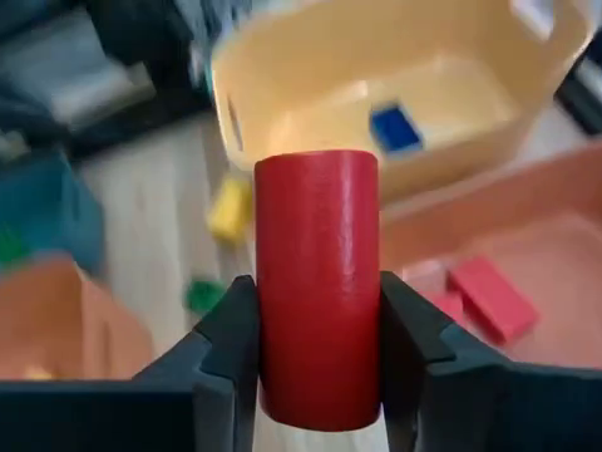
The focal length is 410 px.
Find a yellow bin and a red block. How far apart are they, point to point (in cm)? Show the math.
Yellow bin: at (334, 60), depth ≈ 43.4 cm
Red block: at (507, 315), depth ≈ 28.2 cm
Offset in the image plane ≈ 25.8 cm
Depth offset = 43.4 - 28.2 = 15.2 cm
Total distance = √(offset in the image plane² + depth offset²) = √(25.8² + 15.2²) = 29.9 cm
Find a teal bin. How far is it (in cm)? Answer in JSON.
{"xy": [28, 214], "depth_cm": 53.4}
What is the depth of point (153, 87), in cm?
57.0
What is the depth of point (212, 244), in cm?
43.4
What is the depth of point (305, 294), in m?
0.084
